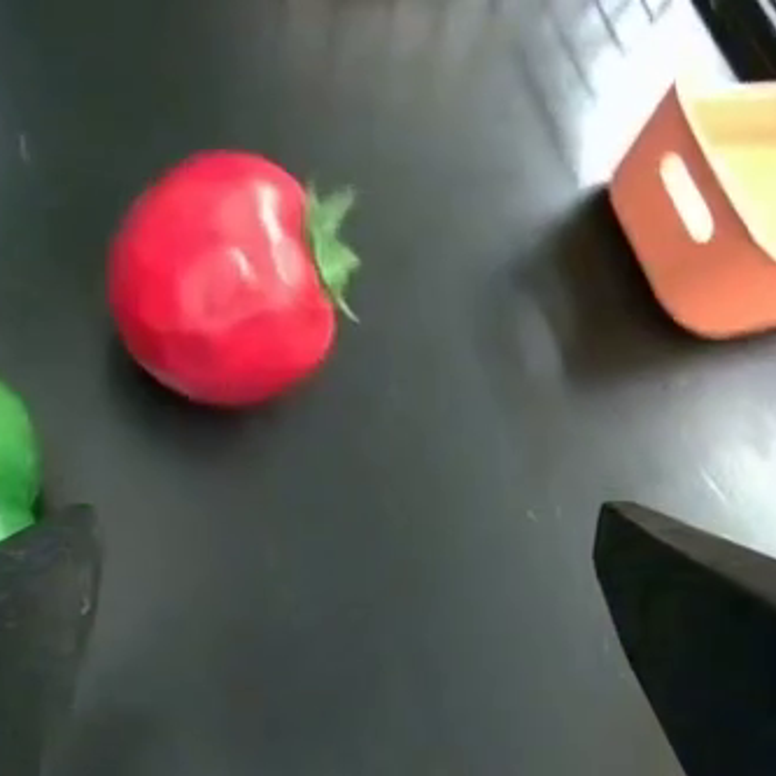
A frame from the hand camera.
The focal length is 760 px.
If this photo were rotated 180 degrees, would the tomato at (227, 278) end up right of centre?
yes
Suppose a fan blew on the tomato at (227, 278) from the side that faces away from the centre of the picture. Which way would it get pushed, right or left?
right
